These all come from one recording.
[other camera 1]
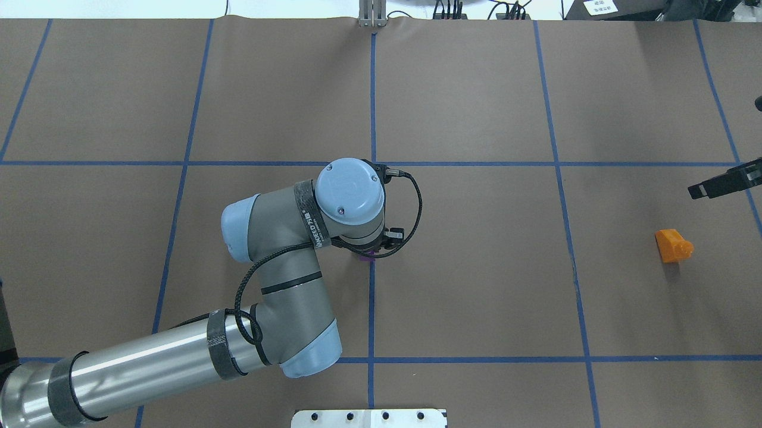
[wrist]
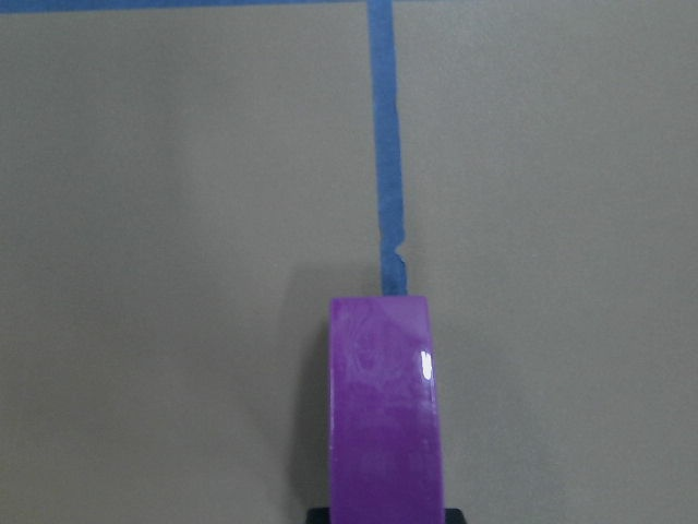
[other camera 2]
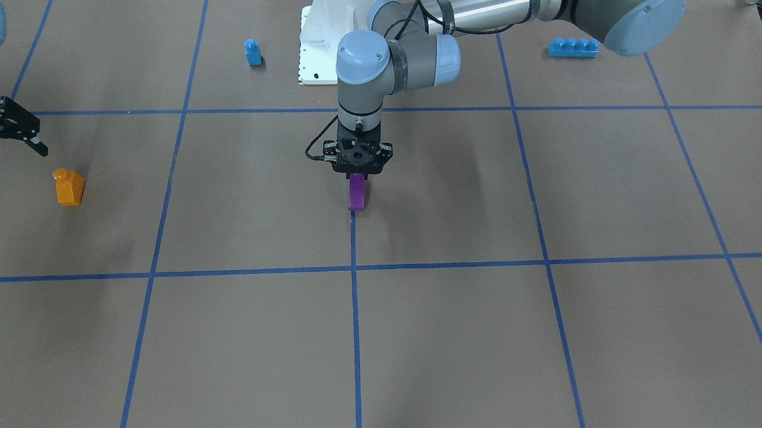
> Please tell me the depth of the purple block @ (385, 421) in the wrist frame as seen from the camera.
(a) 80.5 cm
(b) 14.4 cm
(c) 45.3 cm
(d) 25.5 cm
b
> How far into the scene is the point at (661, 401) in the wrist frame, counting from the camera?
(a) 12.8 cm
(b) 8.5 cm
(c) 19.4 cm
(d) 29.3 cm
c
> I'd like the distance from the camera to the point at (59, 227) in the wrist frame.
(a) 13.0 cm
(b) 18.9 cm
b
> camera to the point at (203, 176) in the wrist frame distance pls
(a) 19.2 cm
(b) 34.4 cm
a
